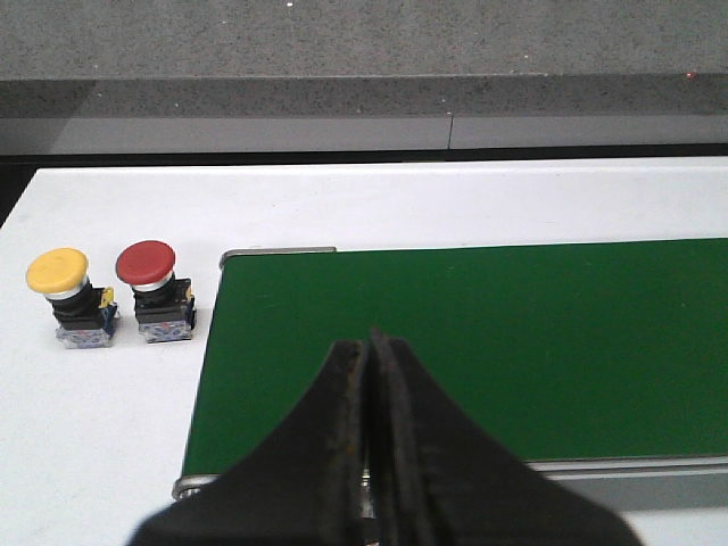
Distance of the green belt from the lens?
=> 13.1 inches
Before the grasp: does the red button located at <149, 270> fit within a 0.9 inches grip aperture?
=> no
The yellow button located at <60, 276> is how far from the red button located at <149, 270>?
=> 2.2 inches
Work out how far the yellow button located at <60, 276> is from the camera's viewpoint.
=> 14.5 inches
